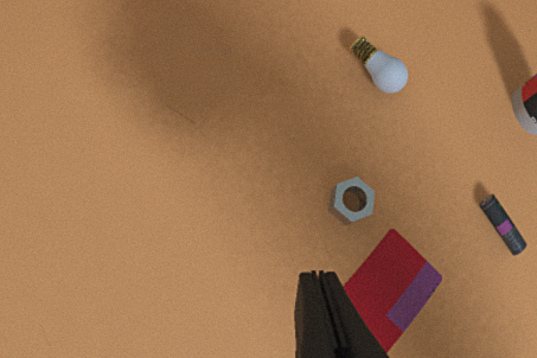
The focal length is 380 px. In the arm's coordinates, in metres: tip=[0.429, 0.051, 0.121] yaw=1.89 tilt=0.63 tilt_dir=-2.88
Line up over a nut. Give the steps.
Nut: pixel (362, 196)
Going straight down, the gripper lands at: (268, 287)
Gap right in the image ~ 0.060 m
Gap up in the image ~ 0.057 m
Image right, in the arm's axes = (cos(yaw), sin(yaw)) = (cos(1.89), sin(1.89)) = (-0.314, 0.949)
Image up, in the arm's axes = (-sin(yaw), cos(yaw)) = (-0.949, -0.314)
Move = gap right * image right + gap up * image up = 0.060 * (-0.314, 0.949) + 0.057 * (-0.949, -0.314) = (-0.073, 0.039) m
Goal = tip + move = (0.429, 0.051) + (-0.073, 0.039) = (0.356, 0.090) m
Length of the move = sqrt((-0.073)**2 + 0.039**2) = 0.083 m
Already lined up (within 0.02 m)? 0.083 >= 0.02, so no
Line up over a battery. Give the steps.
Battery: pixel (503, 224)
Going straight down, the gripper lands at: (268, 287)
Gap right in the image ~ 0.172 m
Gap up in the image ~ 0.034 m
Image right, in the arm's axes = (cos(yaw), sin(yaw)) = (cos(1.89), sin(1.89)) = (-0.314, 0.949)
Image up, in the arm's axes = (-sin(yaw), cos(yaw)) = (-0.949, -0.314)
Move = gap right * image right + gap up * image up = 0.172 * (-0.314, 0.949) + 0.034 * (-0.949, -0.314) = (-0.086, 0.153) m
Goal = tip + move = (0.429, 0.051) + (-0.086, 0.153) = (0.343, 0.204) m
Length of the move = sqrt((-0.086)**2 + 0.153**2) = 0.176 m
Already lined up (within 0.02 m)? 0.176 >= 0.02, so no
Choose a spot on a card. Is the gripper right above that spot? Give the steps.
Card: pixel (391, 287)
Going straight down, the gripper lands at: (268, 287)
Gap right in the image ~ 0.081 m
Gap up in the image ~ -0.003 m
Image right, in the arm's axes = (cos(yaw), sin(yaw)) = (cos(1.89), sin(1.89)) = (-0.314, 0.949)
Image up, in the arm's axes = (-sin(yaw), cos(yaw)) = (-0.949, -0.314)
Move = gap right * image right + gap up * image up = 0.081 * (-0.314, 0.949) + (-0.003) * (-0.949, -0.314) = (-0.023, 0.078) m
Goal = tip + move = (0.429, 0.051) + (-0.023, 0.078) = (0.406, 0.129) m
Length of the move = sqrt((-0.023)**2 + 0.078**2) = 0.081 m
Lined up (within 0.02 m)? 0.081 >= 0.02, so no
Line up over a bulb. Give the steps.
Bulb: pixel (381, 65)
Going straight down, the gripper lands at: (268, 287)
Gap right in the image ~ 0.078 m
Gap up in the image ~ 0.148 m
Image right, in the arm's axes = (cos(yaw), sin(yaw)) = (cos(1.89), sin(1.89)) = (-0.314, 0.949)
Image up, in the arm's axes = (-sin(yaw), cos(yaw)) = (-0.949, -0.314)
Move = gap right * image right + gap up * image up = 0.078 * (-0.314, 0.949) + 0.148 * (-0.949, -0.314) = (-0.165, 0.028) m
Goal = tip + move = (0.429, 0.051) + (-0.165, 0.028) = (0.264, 0.079) m
Length of the move = sqrt((-0.165)**2 + 0.028**2) = 0.167 m
Already lined up (within 0.02 m)? 0.167 >= 0.02, so no
